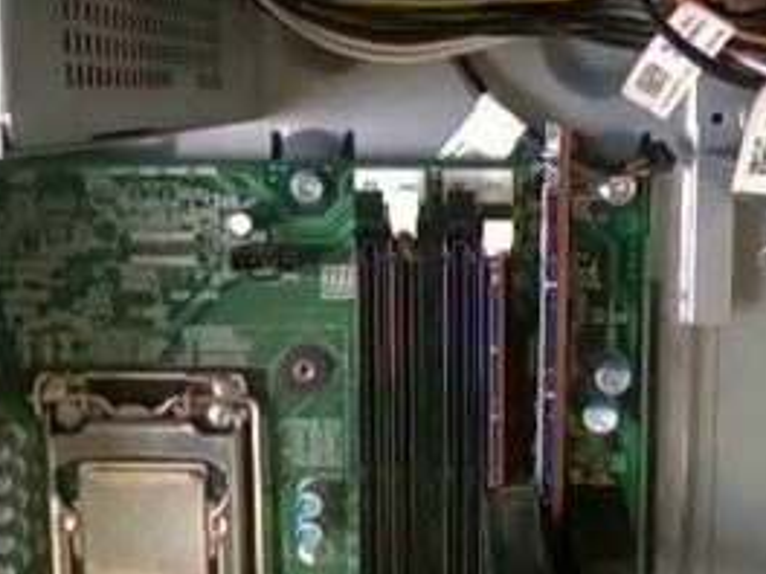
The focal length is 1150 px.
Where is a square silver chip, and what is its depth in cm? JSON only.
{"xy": [146, 511], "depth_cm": 27.1}
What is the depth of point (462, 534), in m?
0.270
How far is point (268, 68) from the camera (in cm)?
27.3
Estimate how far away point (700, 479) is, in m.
0.293
